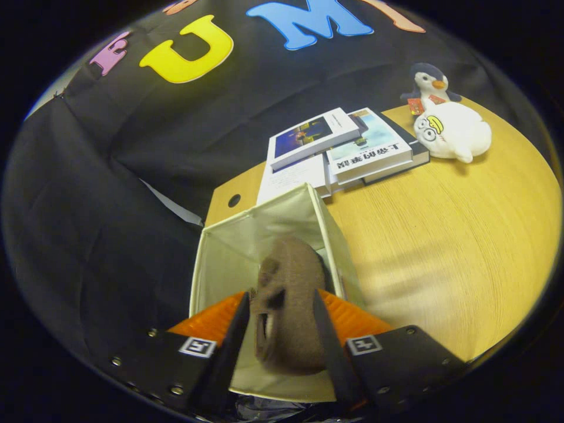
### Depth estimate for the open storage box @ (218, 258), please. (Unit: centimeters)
28.2 centimeters.

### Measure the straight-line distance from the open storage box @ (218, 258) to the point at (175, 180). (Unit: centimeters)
Roughly 73.3 centimeters in a straight line.

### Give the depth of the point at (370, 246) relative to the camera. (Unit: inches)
That's 12.1 inches.

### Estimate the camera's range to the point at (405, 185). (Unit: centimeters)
Around 32.4 centimeters.

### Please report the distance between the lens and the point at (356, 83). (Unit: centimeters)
Around 48.5 centimeters.

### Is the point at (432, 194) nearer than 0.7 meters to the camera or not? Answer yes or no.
yes

